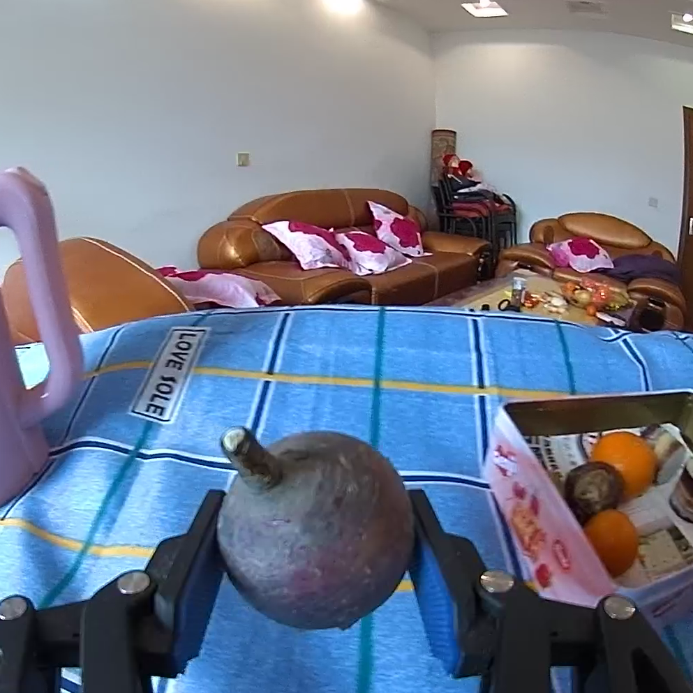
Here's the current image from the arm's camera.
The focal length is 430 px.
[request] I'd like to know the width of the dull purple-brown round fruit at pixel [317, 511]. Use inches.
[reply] roughly 1.7 inches
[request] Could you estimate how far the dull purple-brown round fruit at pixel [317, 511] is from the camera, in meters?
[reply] roughly 0.083 meters
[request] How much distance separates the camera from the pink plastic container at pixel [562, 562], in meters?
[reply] roughly 0.153 meters
